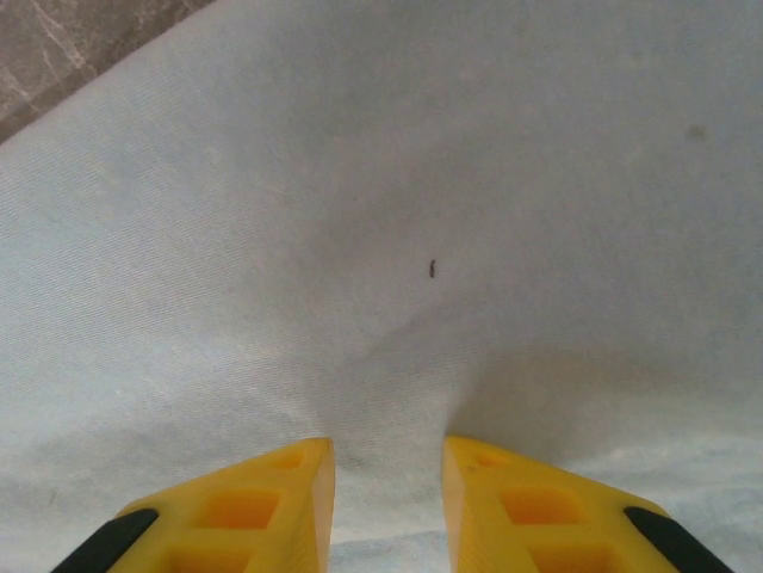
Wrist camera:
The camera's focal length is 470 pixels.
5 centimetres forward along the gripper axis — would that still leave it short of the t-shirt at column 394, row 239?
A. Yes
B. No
B.
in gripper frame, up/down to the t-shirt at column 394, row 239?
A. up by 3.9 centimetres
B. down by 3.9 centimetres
A.
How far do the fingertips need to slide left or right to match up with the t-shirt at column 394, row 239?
right by 0.1 centimetres
